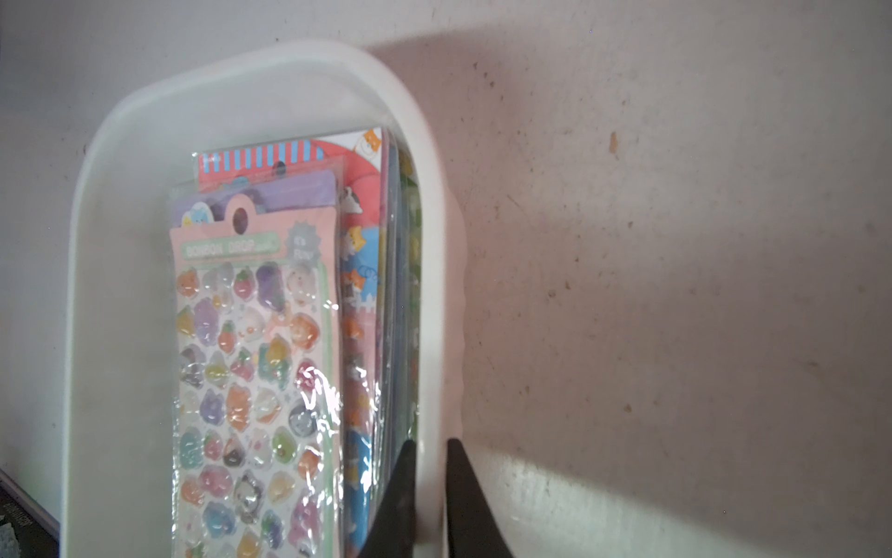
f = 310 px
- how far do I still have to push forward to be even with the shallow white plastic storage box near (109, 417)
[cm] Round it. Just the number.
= 4
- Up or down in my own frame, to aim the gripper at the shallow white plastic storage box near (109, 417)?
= down
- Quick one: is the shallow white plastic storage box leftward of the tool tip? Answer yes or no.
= Yes
